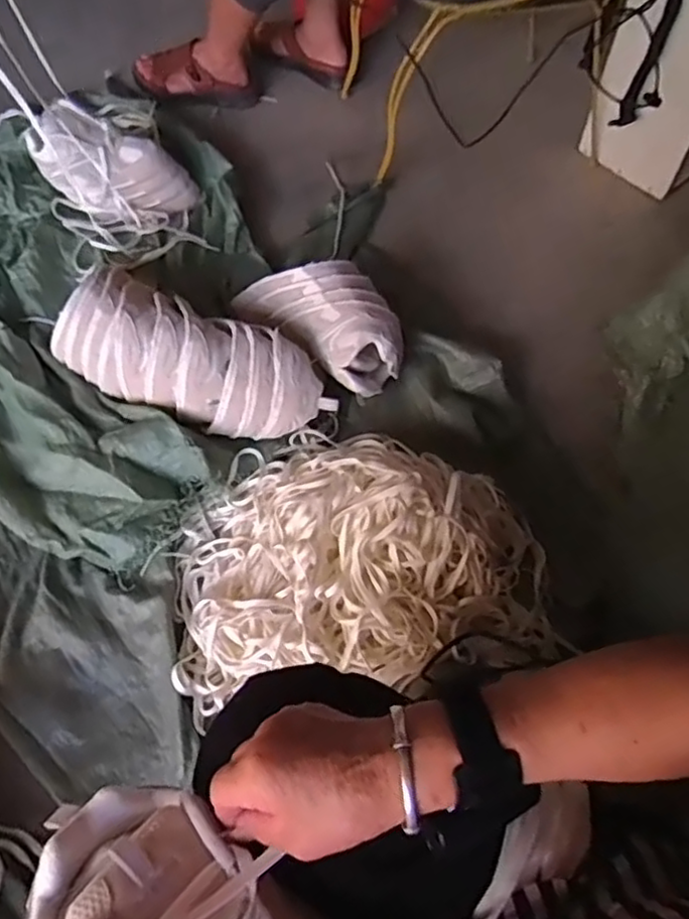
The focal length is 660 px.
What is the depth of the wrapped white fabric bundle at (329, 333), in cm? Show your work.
Edge pixels: (253, 283), (397, 377)
True size ~ 27.1 cm
Size in the image = sqrt((397 - 253)**2 + (377 - 283)**2) = 172 px
Distance = focal length * true size / size in the image = 660 * 27.1 / 172 = 104.0 cm
